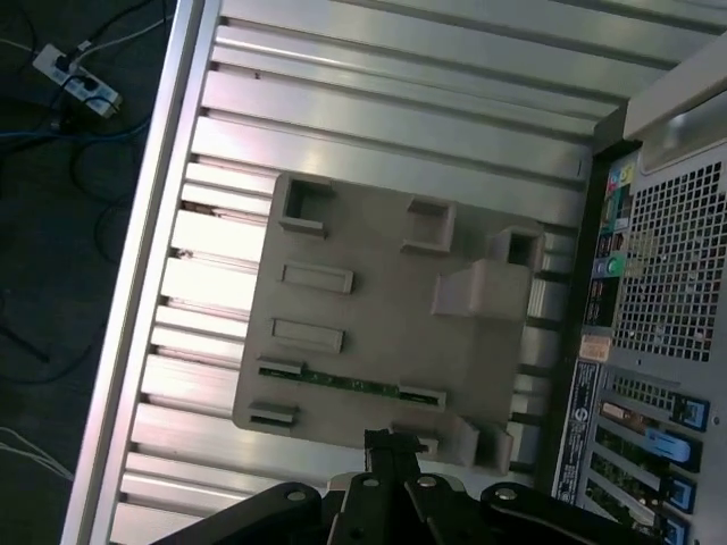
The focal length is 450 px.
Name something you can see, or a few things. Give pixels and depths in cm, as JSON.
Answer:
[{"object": "grey holder plate", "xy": [375, 308], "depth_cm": 35.6}, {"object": "power strip", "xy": [74, 74], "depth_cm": 114.0}]

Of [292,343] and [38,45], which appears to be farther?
[38,45]

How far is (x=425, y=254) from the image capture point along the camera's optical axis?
0.35 metres

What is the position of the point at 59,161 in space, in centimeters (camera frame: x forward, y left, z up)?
(116.6, 79.1, 30.8)

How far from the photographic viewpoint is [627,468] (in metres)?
0.29

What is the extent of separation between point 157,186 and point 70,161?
1.02 metres

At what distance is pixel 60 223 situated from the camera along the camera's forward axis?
1158 mm

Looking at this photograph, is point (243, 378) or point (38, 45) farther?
point (38, 45)

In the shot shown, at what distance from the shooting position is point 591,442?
1.114 ft

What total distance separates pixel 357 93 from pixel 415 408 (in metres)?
0.26

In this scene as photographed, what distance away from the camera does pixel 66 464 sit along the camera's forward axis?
1142 mm

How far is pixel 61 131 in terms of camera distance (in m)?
1.15

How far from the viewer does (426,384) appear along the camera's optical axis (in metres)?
0.35

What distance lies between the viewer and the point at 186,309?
363 mm

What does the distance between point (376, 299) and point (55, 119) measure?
120.1cm

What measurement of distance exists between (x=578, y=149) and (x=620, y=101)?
5.5 centimetres

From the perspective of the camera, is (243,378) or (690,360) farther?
(243,378)

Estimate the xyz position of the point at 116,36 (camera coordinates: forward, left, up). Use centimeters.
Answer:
(119.7, 65.9, 65.2)
